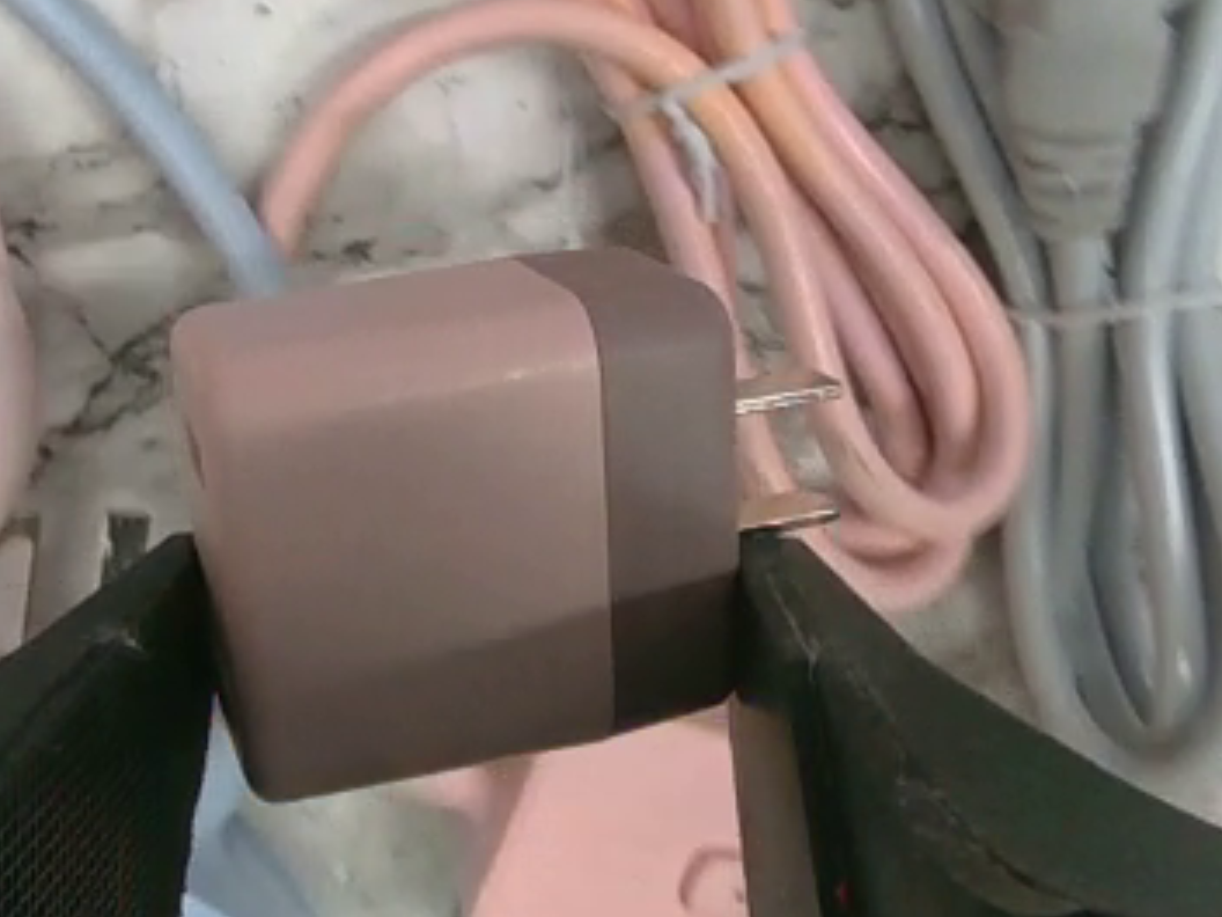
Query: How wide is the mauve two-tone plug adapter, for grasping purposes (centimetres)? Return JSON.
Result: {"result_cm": 4.7}
